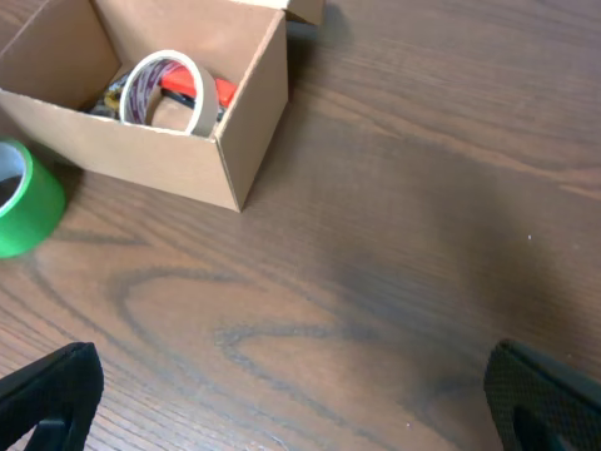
Q1. Lateral shift needed to align the end effector with the green tape roll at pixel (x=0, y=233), in millimetres?
A1. 226 to the left

Q2. For alignment with the box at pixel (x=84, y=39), how should the TCP move sideways and vertically in the tool frame, in millimetres?
A2. 189 to the left; 72 up

Q3. Ignoring left-right and up-down, how far ahead of the fingers along the gripper's axis is the green tape roll, in millimetres?
A3. 208

Q4. how far forward must the claw go to be level with the box
In millimetres, please.
A4. 327

